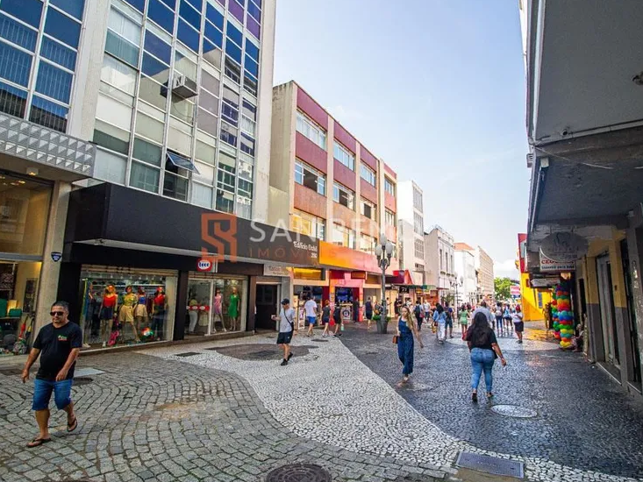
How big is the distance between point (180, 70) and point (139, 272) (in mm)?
8278

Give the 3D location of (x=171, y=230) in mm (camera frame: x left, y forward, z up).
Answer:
(4869, 11690, 357)

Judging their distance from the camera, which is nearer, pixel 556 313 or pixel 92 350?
pixel 92 350

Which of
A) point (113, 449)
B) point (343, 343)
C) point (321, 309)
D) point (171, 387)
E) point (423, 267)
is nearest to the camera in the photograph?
point (113, 449)

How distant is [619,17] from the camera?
2.43m

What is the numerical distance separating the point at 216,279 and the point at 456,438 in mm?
12551

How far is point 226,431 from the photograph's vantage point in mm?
5183

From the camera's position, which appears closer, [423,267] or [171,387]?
[171,387]

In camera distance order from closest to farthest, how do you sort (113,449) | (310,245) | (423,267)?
(113,449), (310,245), (423,267)

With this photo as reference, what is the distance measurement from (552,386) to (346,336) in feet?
34.7

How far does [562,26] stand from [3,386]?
1000cm

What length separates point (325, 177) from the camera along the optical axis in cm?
2540

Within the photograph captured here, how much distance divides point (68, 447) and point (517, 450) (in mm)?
5597

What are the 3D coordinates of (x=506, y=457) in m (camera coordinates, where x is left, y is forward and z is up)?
(-2.20, 4.47, -2.58)

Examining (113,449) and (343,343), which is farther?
(343,343)

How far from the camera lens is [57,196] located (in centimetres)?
1036

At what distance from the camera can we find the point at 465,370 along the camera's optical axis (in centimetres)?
995

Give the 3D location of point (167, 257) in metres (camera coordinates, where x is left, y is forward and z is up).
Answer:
(5.69, 13.34, -0.60)

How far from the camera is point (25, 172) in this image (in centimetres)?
958

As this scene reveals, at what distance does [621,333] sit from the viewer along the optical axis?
8.08 metres

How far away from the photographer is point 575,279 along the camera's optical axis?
1586cm

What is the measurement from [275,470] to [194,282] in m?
11.7

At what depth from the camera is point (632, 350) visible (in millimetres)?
7992
